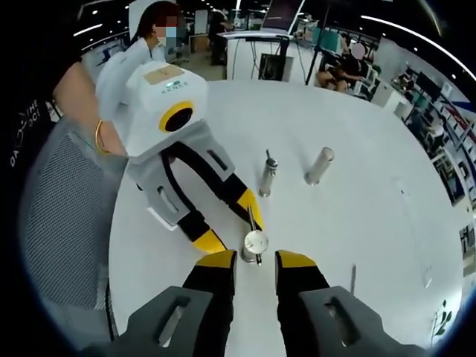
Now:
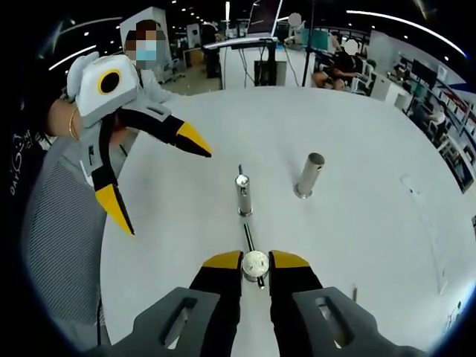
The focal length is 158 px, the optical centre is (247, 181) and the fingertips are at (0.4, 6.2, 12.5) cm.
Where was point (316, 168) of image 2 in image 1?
[326, 161]
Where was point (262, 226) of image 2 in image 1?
[277, 206]
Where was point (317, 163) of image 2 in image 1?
[328, 157]
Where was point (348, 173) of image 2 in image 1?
[350, 169]
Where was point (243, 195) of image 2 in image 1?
[270, 176]
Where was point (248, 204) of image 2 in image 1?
[267, 185]
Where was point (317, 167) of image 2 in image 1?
[328, 160]
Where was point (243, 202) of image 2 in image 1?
[264, 183]
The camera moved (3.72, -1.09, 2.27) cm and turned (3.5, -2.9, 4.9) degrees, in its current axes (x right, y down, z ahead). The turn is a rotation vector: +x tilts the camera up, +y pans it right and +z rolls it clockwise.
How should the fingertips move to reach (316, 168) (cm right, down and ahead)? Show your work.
In image 1: (326, 161)
Lens distortion: too large to triangulate
Depth by eye ≈ 16.1 cm
Right of the camera ≈ 7.4 cm
Down from the camera ≈ -1.4 cm
Offset = (right, down, depth) − fingertips = (7.4, -1.4, 16.1) − (0.4, 6.2, 12.5) = (7.0, -7.6, 3.6) cm
Would closing now pinch that exact spot? no
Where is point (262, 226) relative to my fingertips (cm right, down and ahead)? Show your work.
In image 1: (277, 206)
Lens distortion: small
Corrected for the turn = (277, 206) rotated by (-3.5, 2.9, -4.9) degrees = (288, 213)
Disparity in x = 288 − 262 = 26 px
Pixels from centre = 288 − 247 = 41 px
Depth = (focal length × move right − pixels from centre × move ahead) ÷ disparity = (158 × 3.72 − 41 × 2.27) ÷ 26 = (587.76 − 93.07) ÷ 26 = 494.69 ÷ 26 = 19.0 cm
Right of the camera ≈ 1.8 cm
Down from the camera ≈ 5.6 cm
Offset = (right, down, depth) − fingertips = (1.8, 5.6, 19.0) − (0.4, 6.2, 12.5) = (1.4, -0.6, 6.5) cm
Would closing now pinch that exact spot? no
